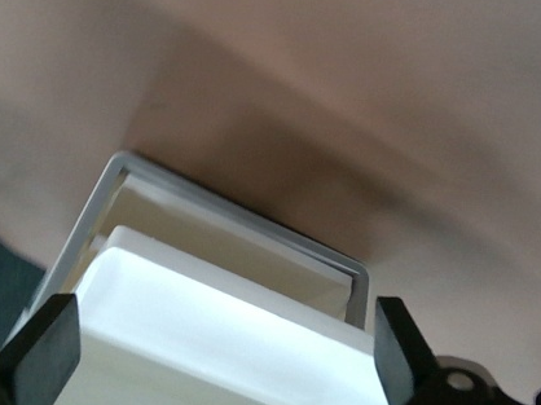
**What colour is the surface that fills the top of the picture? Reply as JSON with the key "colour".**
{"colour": "brown"}

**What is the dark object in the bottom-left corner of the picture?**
It is one of the gripper's fingers.

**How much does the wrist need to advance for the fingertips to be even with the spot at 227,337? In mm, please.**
Looks like 113mm.

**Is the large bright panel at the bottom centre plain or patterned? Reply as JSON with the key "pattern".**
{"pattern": "plain"}

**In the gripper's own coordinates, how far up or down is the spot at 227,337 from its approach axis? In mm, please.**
Shift 63mm down to line up.

